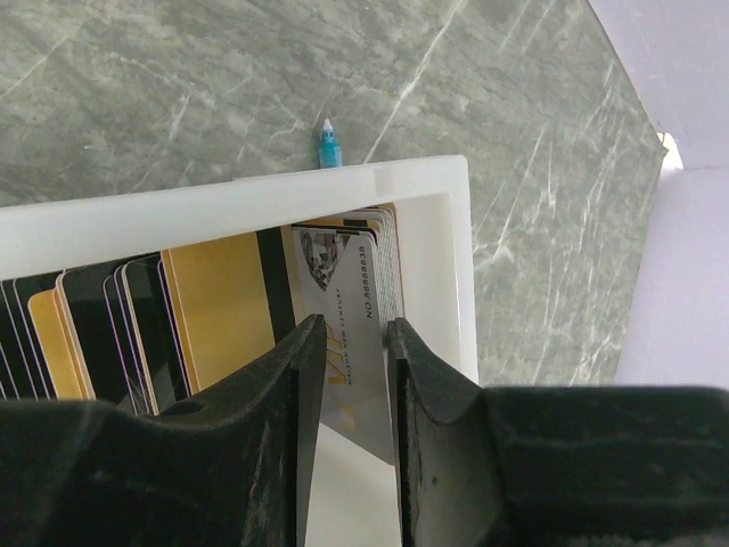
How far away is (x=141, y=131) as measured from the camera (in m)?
0.146

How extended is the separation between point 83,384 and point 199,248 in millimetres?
55

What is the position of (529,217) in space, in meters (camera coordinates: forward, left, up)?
(0.311, -0.108, 0.037)

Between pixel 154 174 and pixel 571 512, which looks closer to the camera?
pixel 571 512

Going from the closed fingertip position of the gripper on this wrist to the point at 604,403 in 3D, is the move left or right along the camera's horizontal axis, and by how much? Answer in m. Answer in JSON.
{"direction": "right", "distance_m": 0.020}

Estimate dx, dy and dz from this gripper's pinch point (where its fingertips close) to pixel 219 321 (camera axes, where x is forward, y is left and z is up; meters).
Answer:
(0.014, 0.053, -0.002)

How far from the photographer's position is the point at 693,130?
18.38 inches

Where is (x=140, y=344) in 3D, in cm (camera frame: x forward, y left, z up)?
(14.8, 7.7, -2.5)

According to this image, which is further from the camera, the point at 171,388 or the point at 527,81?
the point at 527,81

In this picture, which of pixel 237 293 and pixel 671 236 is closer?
pixel 237 293

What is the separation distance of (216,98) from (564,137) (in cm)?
26.3

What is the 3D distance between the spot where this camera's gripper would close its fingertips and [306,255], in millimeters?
31

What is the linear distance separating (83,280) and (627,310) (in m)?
0.477

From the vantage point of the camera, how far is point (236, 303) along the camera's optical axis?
16.6 centimetres

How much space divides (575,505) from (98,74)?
0.164 m

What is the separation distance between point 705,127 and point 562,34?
10.01 inches

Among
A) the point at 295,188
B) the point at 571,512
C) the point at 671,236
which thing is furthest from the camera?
the point at 671,236

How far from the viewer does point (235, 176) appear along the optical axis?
0.169 metres

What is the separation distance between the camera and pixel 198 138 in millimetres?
159

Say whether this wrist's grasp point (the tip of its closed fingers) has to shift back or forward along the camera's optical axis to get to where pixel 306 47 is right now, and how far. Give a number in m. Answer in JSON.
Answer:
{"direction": "forward", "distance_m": 0.033}

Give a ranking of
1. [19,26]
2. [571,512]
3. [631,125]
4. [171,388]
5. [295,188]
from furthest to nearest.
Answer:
[631,125] → [171,388] → [19,26] → [295,188] → [571,512]

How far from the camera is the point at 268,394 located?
82 millimetres

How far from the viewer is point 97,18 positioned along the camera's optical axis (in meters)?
0.135

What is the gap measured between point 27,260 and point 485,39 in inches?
10.24

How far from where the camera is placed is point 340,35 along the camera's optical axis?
0.193m

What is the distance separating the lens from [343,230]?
13.8cm

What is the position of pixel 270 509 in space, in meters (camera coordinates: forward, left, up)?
(0.074, 0.017, -0.040)
